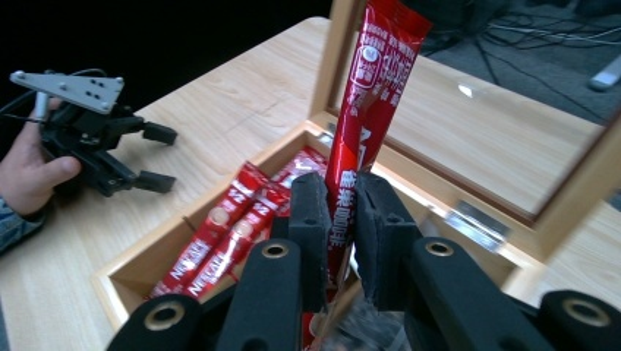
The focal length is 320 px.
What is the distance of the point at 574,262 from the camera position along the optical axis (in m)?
0.27

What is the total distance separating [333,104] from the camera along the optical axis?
0.997 ft

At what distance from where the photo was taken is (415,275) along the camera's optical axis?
0.07m

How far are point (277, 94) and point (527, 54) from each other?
156.5cm

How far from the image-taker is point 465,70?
1489mm

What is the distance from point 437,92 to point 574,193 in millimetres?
279

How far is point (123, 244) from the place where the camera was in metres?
0.34

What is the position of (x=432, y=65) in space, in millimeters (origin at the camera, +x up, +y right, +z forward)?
(166, 184, 476)

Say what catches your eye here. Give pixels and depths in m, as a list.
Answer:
- red sachet (369, 110): 0.094 m

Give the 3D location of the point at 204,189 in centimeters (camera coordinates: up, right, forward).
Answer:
(-1.7, -12.5, 37.5)

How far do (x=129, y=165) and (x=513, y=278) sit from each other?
1.418ft

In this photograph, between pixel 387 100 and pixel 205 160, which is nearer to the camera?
pixel 387 100

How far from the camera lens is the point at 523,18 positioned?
1697 mm

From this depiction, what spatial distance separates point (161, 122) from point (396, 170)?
0.36 meters

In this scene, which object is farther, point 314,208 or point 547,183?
point 547,183

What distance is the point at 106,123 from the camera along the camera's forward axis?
0.35 meters

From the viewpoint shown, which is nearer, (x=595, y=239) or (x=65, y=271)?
(x=595, y=239)

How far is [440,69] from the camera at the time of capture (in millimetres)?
467
